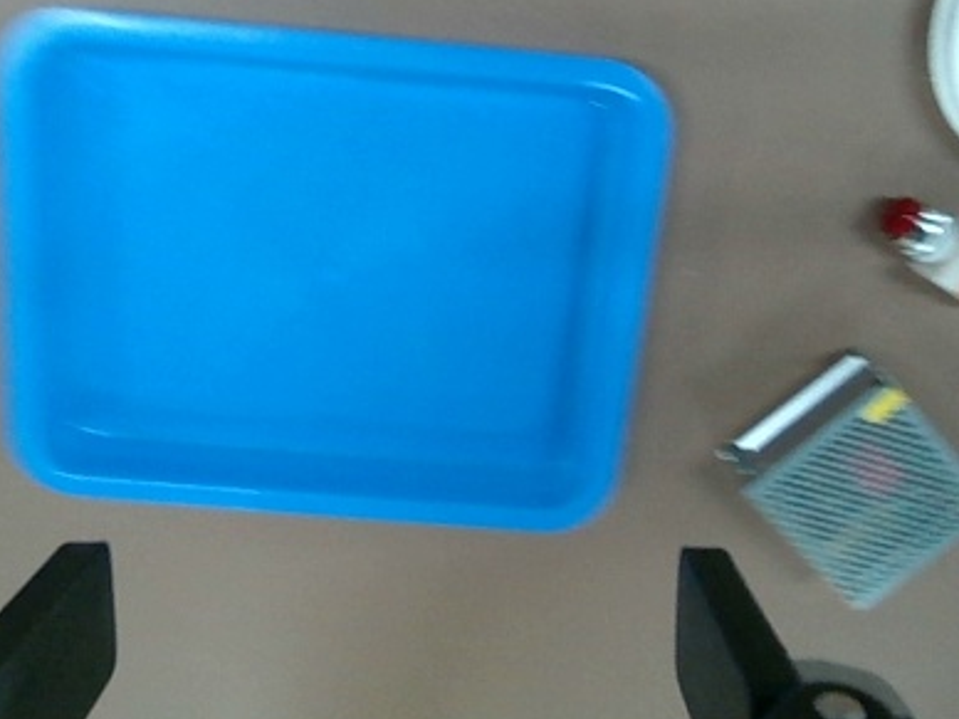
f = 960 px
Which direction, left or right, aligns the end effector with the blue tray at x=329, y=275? left
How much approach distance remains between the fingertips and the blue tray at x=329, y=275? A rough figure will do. 36 centimetres
